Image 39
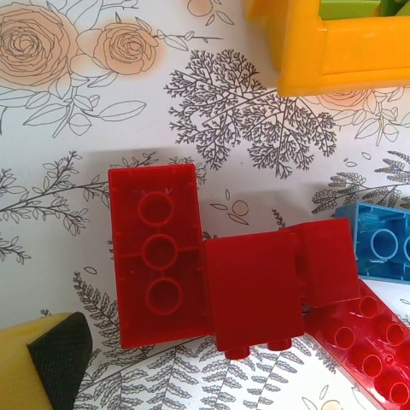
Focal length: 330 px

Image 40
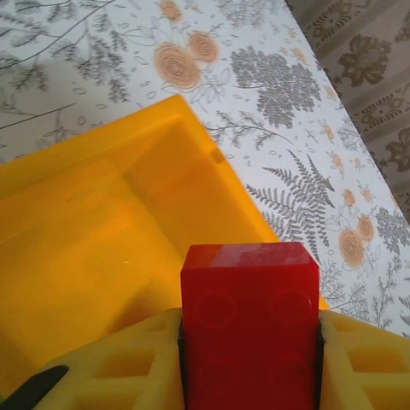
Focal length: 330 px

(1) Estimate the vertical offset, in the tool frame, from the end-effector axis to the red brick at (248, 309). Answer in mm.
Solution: Up: 19 mm
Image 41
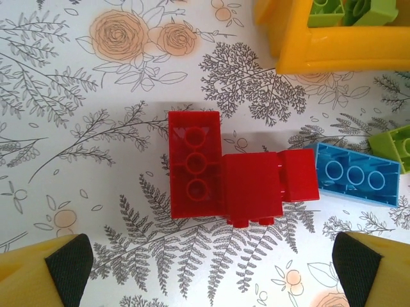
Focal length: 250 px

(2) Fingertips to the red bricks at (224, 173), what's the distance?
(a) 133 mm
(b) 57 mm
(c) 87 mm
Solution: (b) 57 mm
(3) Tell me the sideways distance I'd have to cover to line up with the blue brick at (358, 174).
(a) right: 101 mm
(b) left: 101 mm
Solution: (a) right: 101 mm
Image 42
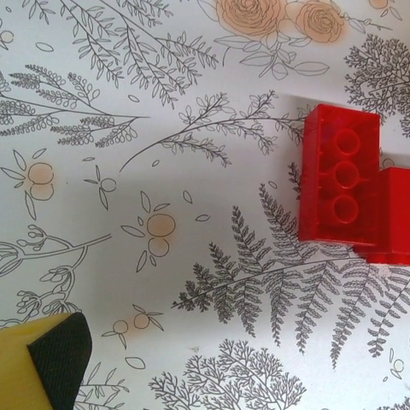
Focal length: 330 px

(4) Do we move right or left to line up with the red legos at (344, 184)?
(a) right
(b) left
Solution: (a) right
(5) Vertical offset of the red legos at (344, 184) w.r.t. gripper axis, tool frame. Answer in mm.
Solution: Up: 13 mm
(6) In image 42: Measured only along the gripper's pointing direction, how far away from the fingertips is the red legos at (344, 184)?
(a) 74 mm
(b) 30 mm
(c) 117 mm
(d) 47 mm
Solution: (a) 74 mm
